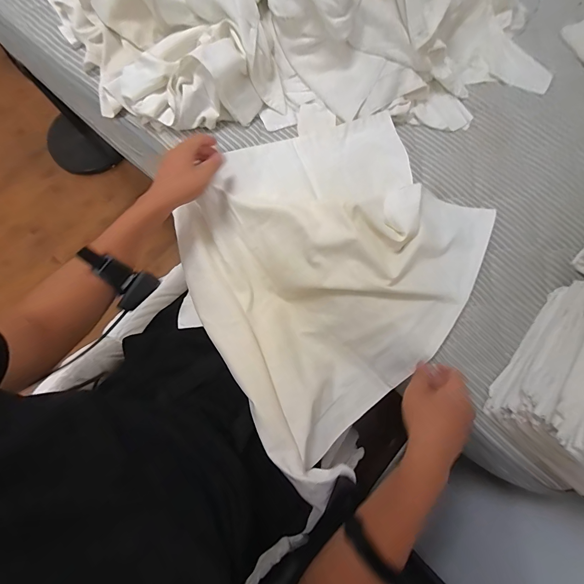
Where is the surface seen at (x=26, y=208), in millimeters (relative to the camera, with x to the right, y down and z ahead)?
(-1127, -352, 1382)

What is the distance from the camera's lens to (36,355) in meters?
0.43

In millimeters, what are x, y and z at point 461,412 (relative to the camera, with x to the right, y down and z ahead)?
(218, 154, 418)

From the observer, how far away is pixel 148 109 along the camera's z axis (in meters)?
0.59

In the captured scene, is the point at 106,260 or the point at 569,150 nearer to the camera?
the point at 106,260

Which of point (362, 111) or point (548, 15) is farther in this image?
point (548, 15)

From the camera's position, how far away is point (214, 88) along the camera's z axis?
56.9 centimetres

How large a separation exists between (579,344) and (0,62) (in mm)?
2303

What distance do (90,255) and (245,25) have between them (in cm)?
46.7

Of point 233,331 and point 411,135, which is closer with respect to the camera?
point 233,331

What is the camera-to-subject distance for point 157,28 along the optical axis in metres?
0.61

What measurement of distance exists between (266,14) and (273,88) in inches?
4.86

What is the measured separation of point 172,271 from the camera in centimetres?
69.8

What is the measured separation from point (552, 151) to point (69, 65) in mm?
1000

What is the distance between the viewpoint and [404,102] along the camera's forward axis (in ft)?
2.10

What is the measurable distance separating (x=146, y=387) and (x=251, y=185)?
374mm

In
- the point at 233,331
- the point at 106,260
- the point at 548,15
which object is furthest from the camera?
the point at 548,15

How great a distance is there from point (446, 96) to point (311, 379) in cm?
62.7

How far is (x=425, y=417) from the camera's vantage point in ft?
1.38

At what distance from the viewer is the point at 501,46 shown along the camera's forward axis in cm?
69.6

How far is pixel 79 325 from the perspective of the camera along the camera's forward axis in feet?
1.52

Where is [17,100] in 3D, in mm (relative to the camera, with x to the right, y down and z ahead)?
(-1213, -845, 1441)

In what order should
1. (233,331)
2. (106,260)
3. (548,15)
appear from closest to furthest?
(106,260)
(233,331)
(548,15)
